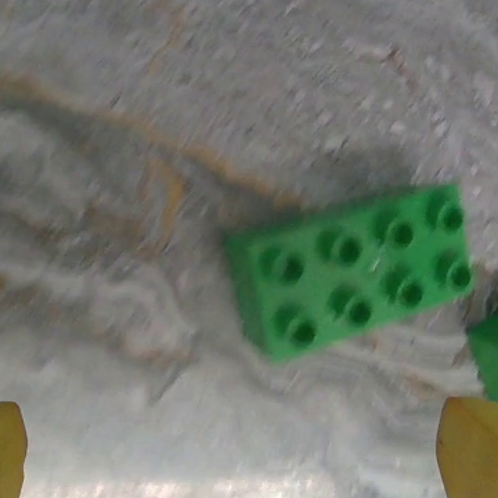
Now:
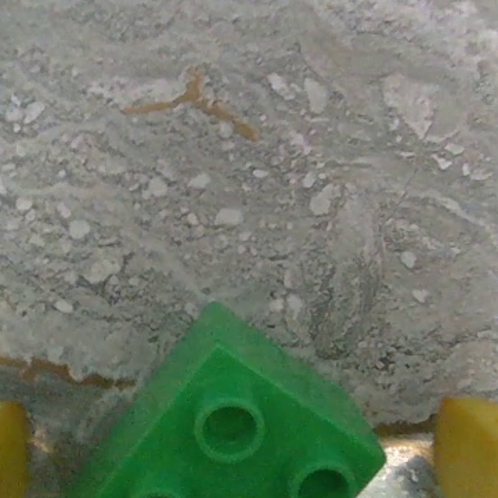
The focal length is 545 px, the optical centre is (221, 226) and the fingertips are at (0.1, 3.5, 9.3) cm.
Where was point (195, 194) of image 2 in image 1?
[384, 111]
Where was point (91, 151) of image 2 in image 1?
[339, 75]
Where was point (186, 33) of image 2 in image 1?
[392, 26]
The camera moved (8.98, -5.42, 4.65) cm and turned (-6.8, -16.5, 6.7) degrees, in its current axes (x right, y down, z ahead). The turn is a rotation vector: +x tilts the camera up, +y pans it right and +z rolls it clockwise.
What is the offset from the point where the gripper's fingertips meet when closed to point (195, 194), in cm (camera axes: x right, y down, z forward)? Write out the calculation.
In image 1: (384, 111)
Lens distortion: small
Without the rotation = (384, 111) rotated by (6.8, 16.5, -6.7) degrees = (565, -13)
Parallax in x = 565 - 195 = 370 px
Pixels from centre = 565 - 221 = 344 px
Depth = (focal length · move right - pixels from centre · move ahead) / parallax = (545 · 8.98 - 344 · 4.65) / 370 = (4894.1 - 1599.6) / 370 = 3294.5 / 370 = 8.9 cm
Right of the camera = (x - centre x) · depth / focal length = (195 - 221) · 8.9 / 545 = -0.4 cm
Down from the camera = (y - centre y) · depth / focal length = (194 - 226) · 8.9 / 545 = -0.5 cm
Offset = (right, down, depth) - fingertips = (-0.4, -0.5, 8.9) - (0.1, 3.5, 9.3) = (-0.5, -4.0, -0.4) cm
Between the fingers? no
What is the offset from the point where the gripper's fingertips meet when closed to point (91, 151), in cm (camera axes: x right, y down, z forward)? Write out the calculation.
In image 1: (339, 75)
Lens distortion: small
Without the rotation = (339, 75) rotated by (6.8, 16.5, -6.7) degrees = (503, -44)
Parallax in x = 503 - 91 = 412 px
Pixels from centre = 503 - 221 = 282 px
Depth = (focal length · move right - pixels from centre · move ahead) / parallax = (545 · 8.98 - 282 · 4.65) / 412 = (4894.1 - 1311.3) / 412 = 3582.8 / 412 = 8.7 cm
Right of the camera = (x - centre x) · depth / focal length = (91 - 221) · 8.7 / 545 = -2.1 cm
Down from the camera = (y - centre y) · depth / focal length = (151 - 226) · 8.7 / 545 = -1.2 cm
Offset = (right, down, depth) - fingertips = (-2.1, -1.2, 8.7) - (0.1, 3.5, 9.3) = (-2.2, -4.7, -0.6) cm
Between the fingers? no
